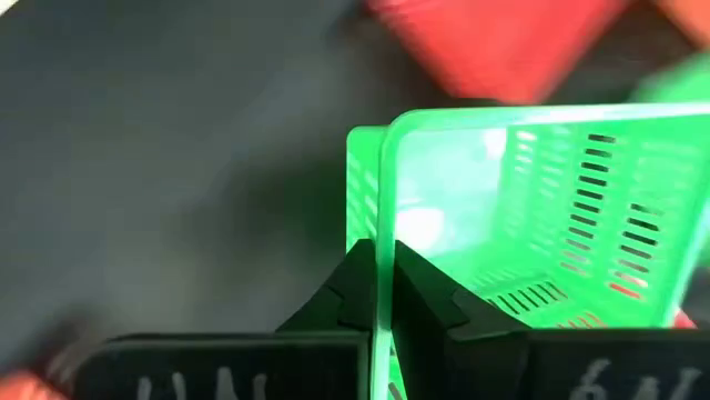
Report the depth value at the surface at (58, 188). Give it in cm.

The surface at (58, 188) sits about 17.6 cm away.

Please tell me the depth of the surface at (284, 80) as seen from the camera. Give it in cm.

I'd say 20.7 cm.

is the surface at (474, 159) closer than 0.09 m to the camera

no

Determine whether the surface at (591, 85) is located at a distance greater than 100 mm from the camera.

yes

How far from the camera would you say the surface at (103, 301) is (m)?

That's 0.185 m.

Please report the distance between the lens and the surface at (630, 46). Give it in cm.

I'd say 28.9 cm.

